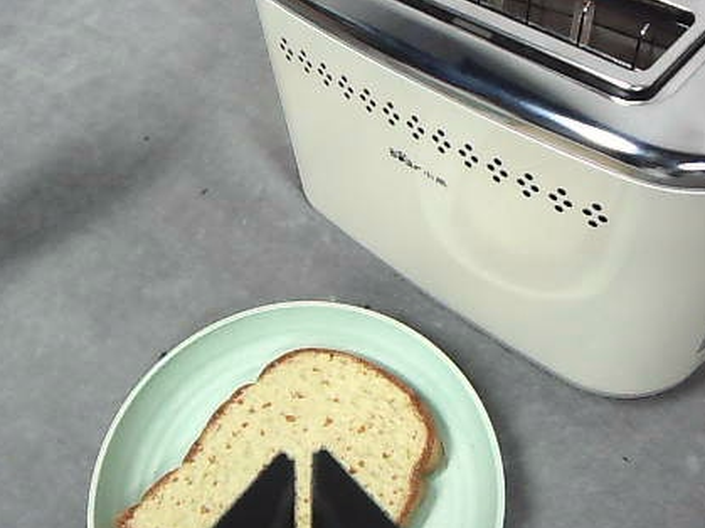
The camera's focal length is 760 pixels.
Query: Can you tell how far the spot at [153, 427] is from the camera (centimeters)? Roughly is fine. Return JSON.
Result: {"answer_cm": 39}
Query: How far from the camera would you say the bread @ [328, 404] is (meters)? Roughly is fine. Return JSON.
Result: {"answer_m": 0.39}
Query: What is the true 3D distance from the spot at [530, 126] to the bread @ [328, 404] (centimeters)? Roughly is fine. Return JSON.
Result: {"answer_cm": 18}
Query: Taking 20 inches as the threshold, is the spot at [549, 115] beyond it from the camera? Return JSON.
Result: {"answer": false}
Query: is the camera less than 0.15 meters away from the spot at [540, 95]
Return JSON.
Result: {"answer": false}
